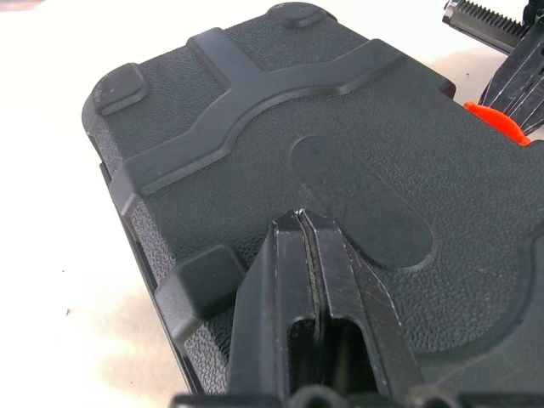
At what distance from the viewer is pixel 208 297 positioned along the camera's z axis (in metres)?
0.093

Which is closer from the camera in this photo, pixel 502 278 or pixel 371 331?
pixel 371 331

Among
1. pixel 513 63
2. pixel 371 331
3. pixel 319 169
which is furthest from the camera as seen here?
pixel 513 63

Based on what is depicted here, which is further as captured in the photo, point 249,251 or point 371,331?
point 249,251

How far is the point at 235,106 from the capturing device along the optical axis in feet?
0.443

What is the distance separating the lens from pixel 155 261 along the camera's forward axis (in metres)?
0.111

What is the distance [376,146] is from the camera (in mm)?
123

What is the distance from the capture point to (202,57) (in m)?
0.159

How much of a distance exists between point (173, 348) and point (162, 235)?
36 millimetres

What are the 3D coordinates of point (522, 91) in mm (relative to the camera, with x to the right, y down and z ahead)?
(112, -50, 147)

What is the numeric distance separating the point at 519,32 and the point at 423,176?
0.121 meters

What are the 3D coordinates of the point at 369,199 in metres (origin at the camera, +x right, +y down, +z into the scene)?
(0.032, -0.002, 0.111)

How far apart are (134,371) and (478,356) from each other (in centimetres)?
10.7

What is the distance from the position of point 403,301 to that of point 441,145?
62mm

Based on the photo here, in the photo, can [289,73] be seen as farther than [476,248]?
Yes

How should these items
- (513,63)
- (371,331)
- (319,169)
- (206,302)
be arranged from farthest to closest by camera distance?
(513,63), (319,169), (206,302), (371,331)

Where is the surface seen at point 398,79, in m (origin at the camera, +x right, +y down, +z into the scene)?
(0.054, -0.054, 0.142)

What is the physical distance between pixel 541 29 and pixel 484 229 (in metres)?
0.119

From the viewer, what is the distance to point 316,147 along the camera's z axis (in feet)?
0.409

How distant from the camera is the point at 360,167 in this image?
118mm

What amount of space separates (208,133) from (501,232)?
105 mm

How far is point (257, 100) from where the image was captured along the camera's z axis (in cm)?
13.6

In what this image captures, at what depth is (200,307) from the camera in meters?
0.092
